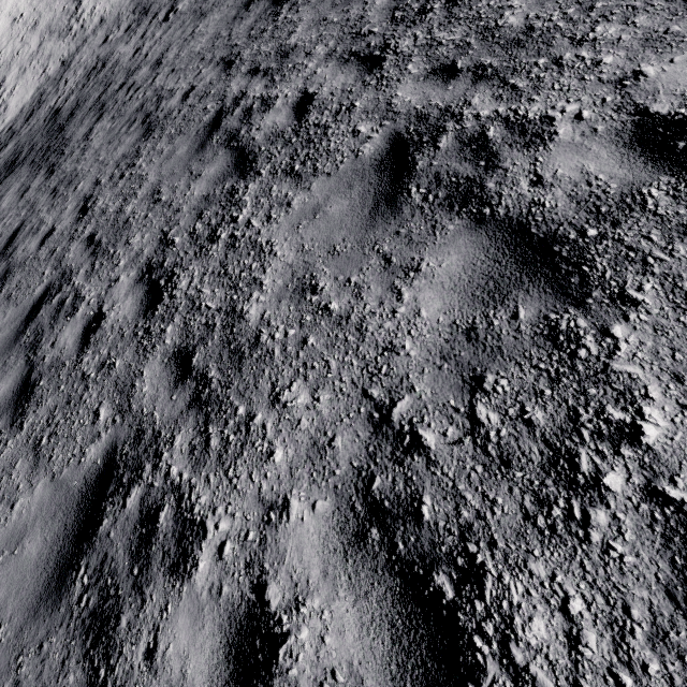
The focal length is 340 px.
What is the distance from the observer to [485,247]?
249 centimetres

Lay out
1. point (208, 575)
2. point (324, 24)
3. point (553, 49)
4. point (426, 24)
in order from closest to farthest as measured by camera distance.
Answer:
point (208, 575)
point (553, 49)
point (426, 24)
point (324, 24)

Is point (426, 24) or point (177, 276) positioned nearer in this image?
point (177, 276)

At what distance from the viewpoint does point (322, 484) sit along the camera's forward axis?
2.18 metres

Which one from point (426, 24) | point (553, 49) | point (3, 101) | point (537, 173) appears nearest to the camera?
point (537, 173)

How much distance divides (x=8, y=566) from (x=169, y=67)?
10914 mm

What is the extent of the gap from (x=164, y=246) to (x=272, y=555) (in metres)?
4.06

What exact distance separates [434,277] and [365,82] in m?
3.37

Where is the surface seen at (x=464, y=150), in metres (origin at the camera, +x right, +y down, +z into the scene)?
(1.07, -1.71, 3.04)

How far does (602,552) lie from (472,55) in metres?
4.53

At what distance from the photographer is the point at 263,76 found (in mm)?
5863

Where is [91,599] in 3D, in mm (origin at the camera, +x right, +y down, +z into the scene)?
(-1825, 1856, 2490)

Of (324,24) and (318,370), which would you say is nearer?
(318,370)

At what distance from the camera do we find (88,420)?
350cm

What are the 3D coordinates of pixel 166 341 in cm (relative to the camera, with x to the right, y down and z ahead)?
(-183, -2, 356)

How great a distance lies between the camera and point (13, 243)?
7.60 metres

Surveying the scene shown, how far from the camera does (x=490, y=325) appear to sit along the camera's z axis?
2.21 m

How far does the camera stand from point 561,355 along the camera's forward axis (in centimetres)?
195

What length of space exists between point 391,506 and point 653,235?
87.7 inches

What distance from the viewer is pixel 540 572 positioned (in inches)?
61.8

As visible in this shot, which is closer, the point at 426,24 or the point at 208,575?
the point at 208,575

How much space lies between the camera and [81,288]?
5.04 m

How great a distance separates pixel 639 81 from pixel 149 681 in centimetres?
530
